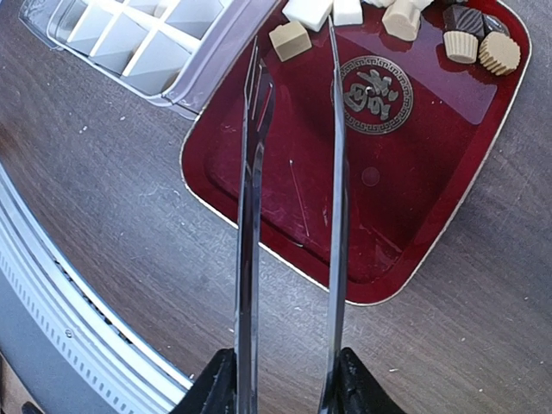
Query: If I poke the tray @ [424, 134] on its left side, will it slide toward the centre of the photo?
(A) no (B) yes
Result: A
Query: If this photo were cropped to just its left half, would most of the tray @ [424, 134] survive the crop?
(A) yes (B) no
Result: B
